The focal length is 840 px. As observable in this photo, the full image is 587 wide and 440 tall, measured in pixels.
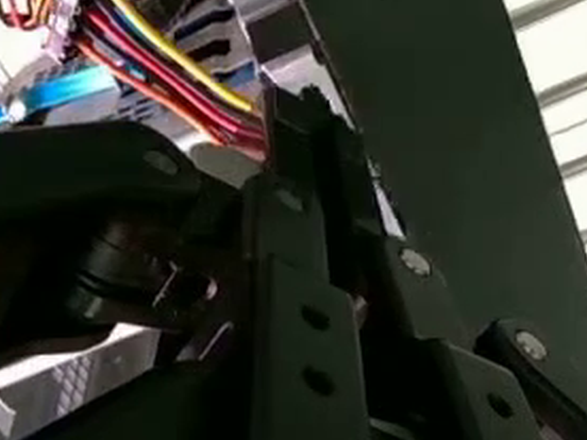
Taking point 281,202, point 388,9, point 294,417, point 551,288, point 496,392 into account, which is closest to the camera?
point 294,417

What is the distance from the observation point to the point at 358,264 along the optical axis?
13.0 cm

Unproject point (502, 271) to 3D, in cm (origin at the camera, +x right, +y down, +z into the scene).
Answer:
(4.9, 1.2, 20.1)

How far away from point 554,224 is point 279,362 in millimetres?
127

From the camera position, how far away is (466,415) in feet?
0.302

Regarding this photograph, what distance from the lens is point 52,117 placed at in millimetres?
275

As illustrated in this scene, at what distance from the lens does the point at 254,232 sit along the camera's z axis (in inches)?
4.47

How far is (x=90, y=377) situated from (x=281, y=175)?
194 mm

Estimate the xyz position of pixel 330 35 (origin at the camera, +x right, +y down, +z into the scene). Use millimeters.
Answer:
(7, -37, 167)

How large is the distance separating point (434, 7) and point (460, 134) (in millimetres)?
29

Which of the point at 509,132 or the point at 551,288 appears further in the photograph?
the point at 551,288

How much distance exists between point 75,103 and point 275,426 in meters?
0.216

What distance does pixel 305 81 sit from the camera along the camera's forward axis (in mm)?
177

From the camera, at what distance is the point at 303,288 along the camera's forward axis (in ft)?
0.324

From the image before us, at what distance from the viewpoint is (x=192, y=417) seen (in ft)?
0.272

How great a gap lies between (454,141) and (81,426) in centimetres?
12.4

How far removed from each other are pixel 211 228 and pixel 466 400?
4.3 cm

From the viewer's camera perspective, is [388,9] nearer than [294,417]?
No

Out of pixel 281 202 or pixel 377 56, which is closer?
pixel 281 202

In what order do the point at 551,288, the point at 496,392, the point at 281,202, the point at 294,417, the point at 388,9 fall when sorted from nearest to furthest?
the point at 294,417, the point at 496,392, the point at 281,202, the point at 388,9, the point at 551,288

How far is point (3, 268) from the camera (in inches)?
3.84

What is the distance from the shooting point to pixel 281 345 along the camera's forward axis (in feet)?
0.285

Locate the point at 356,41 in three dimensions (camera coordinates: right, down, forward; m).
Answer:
(0.012, -0.036, 0.168)
